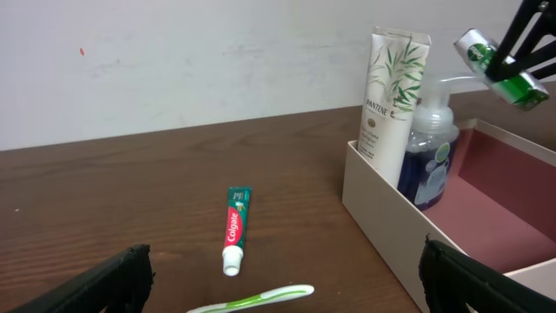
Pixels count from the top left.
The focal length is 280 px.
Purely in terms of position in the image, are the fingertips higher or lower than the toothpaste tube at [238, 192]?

Lower

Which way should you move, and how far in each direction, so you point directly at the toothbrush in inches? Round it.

Right: 0 in, down: 6 in

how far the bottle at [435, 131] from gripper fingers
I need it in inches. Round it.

About 11 in

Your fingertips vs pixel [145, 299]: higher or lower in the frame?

Higher

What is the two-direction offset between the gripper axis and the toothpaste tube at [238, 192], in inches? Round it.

Left: 2 in, down: 6 in

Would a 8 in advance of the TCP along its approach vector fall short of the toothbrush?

Nope

